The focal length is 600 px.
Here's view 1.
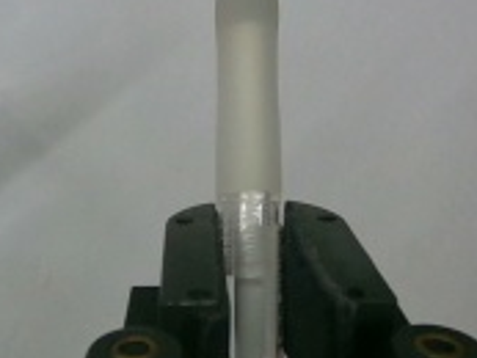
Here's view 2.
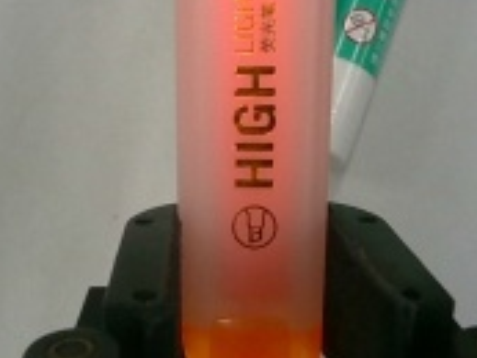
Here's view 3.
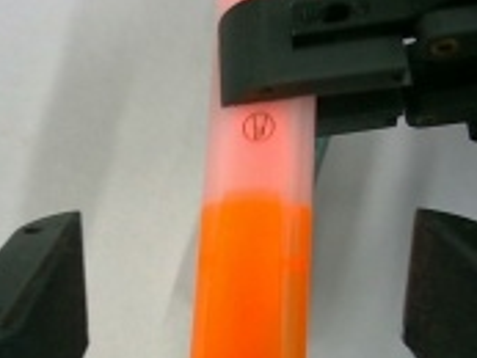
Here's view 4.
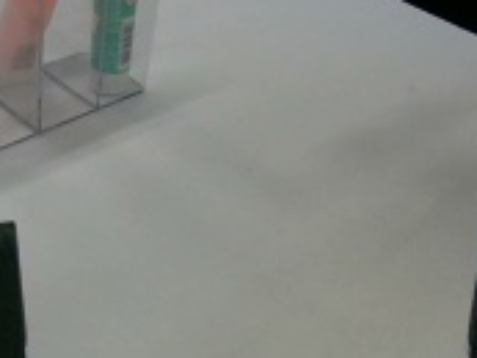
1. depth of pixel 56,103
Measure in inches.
Approximately 12.3 inches.
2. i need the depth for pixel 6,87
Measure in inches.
Approximately 11.0 inches.
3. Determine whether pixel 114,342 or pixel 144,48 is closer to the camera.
Pixel 114,342.
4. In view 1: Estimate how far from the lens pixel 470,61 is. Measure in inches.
Approximately 8.8 inches.
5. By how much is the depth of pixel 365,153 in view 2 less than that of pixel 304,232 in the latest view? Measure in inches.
4.3 inches.
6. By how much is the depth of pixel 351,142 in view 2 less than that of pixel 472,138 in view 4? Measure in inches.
9.7 inches.
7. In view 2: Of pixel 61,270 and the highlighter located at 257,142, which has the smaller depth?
The highlighter located at 257,142.
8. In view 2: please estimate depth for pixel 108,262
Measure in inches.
Approximately 6.9 inches.
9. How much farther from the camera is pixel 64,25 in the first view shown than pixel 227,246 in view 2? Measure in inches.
4.9 inches.
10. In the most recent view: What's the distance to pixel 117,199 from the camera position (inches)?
Approximately 11.4 inches.
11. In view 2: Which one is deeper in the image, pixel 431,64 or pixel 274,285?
Pixel 431,64.
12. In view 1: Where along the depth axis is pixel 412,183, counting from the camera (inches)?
Approximately 7.8 inches.
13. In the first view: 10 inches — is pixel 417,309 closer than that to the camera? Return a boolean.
True
